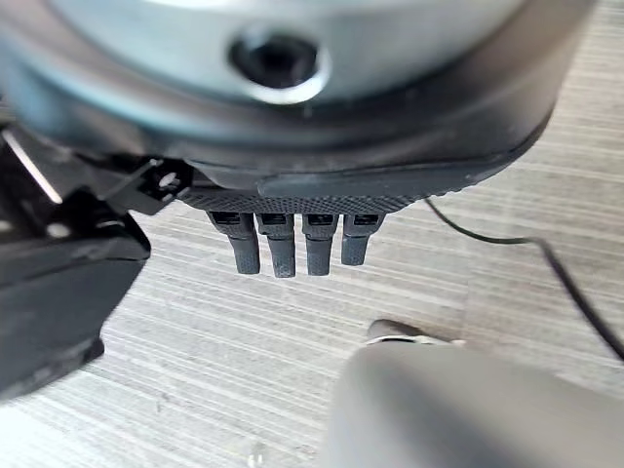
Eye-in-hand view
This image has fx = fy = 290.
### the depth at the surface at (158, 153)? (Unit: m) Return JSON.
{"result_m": 0.056}

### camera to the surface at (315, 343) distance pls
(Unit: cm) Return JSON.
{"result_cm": 57.8}

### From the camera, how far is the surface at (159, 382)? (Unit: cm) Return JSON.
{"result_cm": 65.4}

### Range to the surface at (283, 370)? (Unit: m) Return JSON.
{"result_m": 0.591}

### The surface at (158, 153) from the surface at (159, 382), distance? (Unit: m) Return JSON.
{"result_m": 0.746}

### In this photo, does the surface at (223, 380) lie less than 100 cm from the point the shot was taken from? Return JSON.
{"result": true}

